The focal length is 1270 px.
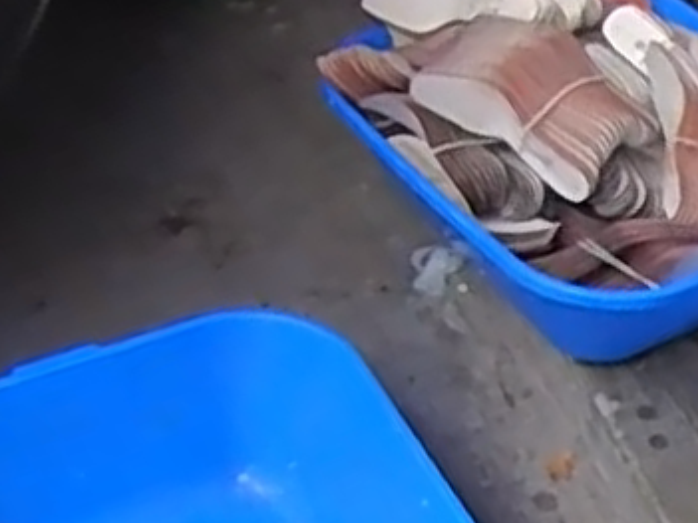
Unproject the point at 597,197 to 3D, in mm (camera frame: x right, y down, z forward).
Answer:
(267, -68, 1349)

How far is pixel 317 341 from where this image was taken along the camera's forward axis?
1273mm

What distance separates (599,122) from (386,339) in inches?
14.91

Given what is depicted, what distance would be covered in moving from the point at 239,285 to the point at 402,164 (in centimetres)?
31.4

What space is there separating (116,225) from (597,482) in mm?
748

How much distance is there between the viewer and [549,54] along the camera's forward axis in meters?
1.405

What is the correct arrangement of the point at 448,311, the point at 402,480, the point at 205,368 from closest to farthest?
the point at 402,480 < the point at 205,368 < the point at 448,311

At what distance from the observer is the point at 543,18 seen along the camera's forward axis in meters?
1.443

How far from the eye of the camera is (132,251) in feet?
5.651

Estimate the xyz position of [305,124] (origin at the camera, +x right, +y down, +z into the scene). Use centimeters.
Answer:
(-6.1, -20.0, 188.0)

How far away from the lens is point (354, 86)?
149.6cm

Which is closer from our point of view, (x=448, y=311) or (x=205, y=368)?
(x=205, y=368)

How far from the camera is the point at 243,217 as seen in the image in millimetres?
1770

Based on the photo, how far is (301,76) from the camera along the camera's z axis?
1.914 m

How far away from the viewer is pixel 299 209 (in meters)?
1.761

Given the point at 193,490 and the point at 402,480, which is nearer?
the point at 402,480

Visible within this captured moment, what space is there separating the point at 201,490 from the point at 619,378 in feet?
1.483

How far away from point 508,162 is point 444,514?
433mm

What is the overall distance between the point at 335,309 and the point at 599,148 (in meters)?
0.426

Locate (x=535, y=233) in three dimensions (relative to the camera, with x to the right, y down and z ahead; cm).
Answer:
(20.1, -3.0, 135.7)

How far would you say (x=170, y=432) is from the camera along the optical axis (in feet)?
4.338

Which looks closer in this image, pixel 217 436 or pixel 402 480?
pixel 402 480

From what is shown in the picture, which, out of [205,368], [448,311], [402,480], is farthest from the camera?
[448,311]
